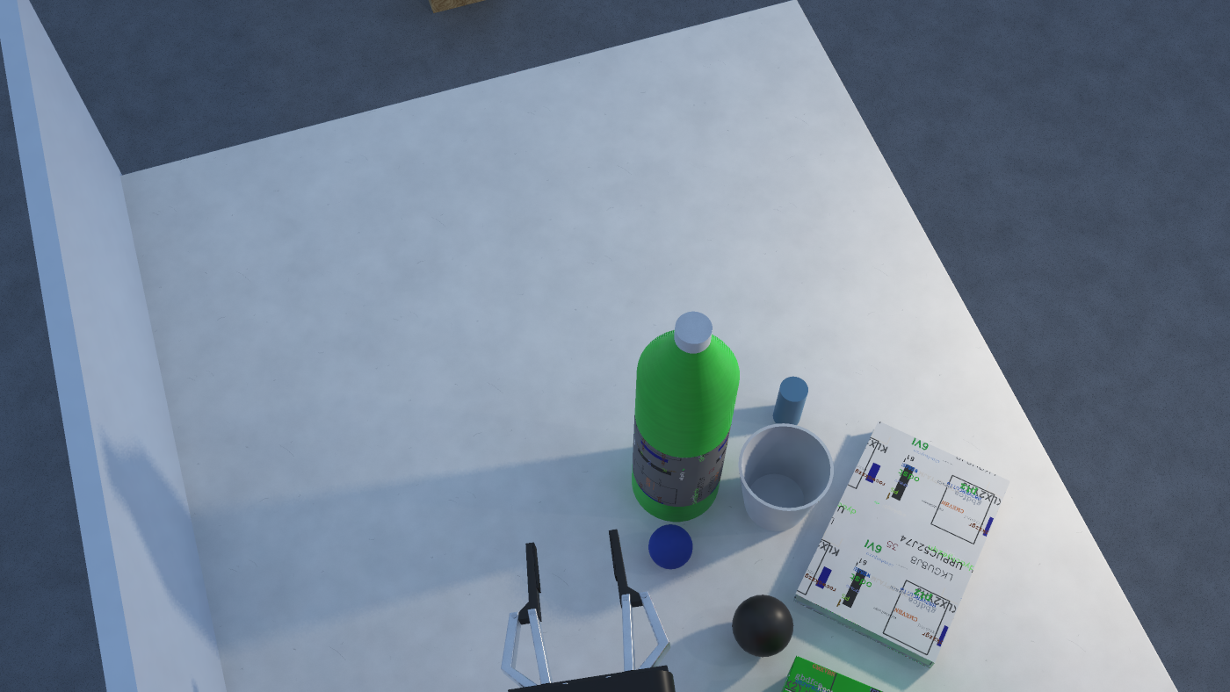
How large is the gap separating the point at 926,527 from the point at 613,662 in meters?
0.330

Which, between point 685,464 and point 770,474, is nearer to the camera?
point 685,464

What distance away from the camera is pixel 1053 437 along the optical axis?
2.269 metres

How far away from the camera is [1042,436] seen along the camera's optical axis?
226.9 centimetres

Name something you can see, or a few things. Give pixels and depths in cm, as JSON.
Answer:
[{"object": "ball", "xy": [670, 546], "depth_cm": 125.7}, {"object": "book", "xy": [902, 544], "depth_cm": 128.2}]

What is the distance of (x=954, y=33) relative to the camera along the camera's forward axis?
270.7 cm

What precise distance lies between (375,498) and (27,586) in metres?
1.094

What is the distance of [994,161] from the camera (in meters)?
2.552

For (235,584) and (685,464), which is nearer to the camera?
(685,464)

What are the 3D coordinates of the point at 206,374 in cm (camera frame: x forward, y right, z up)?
(138.8, -42.7, -3.0)

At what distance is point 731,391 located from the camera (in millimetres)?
1116

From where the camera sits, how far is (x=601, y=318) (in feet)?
4.675

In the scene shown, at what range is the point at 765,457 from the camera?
1307 mm

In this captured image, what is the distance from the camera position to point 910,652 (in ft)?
4.067

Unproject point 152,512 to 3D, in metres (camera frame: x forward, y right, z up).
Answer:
(1.140, -0.397, -0.143)

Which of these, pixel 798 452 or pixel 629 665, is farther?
pixel 798 452

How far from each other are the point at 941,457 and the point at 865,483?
8.3cm

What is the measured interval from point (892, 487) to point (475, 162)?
0.597 meters
